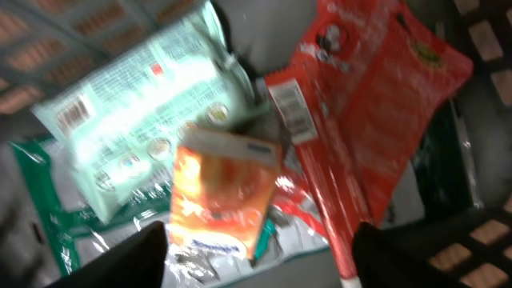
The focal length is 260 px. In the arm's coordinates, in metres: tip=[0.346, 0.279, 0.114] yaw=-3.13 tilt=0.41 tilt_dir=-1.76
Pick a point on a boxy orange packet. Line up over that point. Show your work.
Boxy orange packet: pixel (228, 163)
Spot straight below the gripper: (250, 207)
Offset right in the image ≈ -0.011 m
Offset up in the image ≈ 0.022 m
Image right, in the arm's axes = (cos(yaw), sin(yaw)) = (cos(-3.13), sin(-3.13)) = (-1.000, -0.012)
Image up, in the arm's axes = (-sin(yaw), cos(yaw)) = (0.012, -1.000)
Move = offset right × image right + offset up × image up = -0.011 × (-1.000, -0.012) + 0.022 × (0.012, -1.000) = (0.011, -0.022) m
Target = tip + move = (0.346, 0.279) + (0.011, -0.022) = (0.357, 0.257) m
Distance to move = √(0.011² + (-0.022)²) = 0.025 m
Lined up before moving (within 0.02 m)? 0.025 ≥ 0.02, so no
